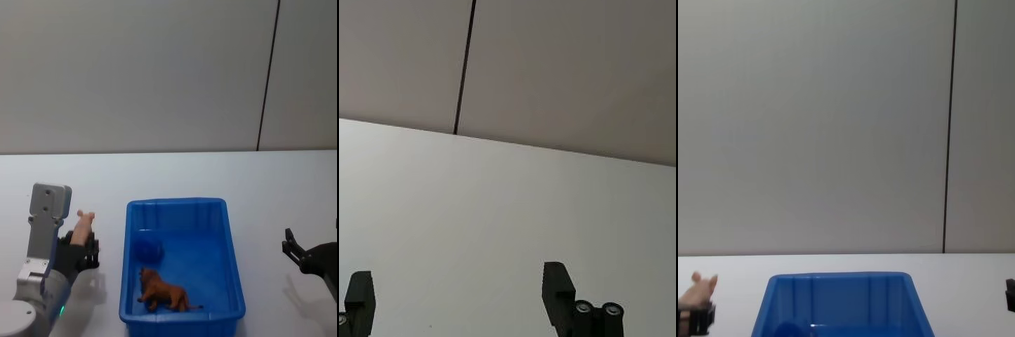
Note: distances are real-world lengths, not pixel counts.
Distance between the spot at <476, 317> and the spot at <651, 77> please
roughly 360 millimetres
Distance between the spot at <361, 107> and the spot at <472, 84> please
roughly 149 millimetres
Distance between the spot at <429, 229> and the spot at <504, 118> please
roughly 213 millimetres
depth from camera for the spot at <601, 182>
roughly 501 millimetres
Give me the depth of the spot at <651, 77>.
roughly 512 millimetres
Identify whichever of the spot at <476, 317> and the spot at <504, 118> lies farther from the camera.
the spot at <504, 118>
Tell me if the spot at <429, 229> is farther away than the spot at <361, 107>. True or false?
false
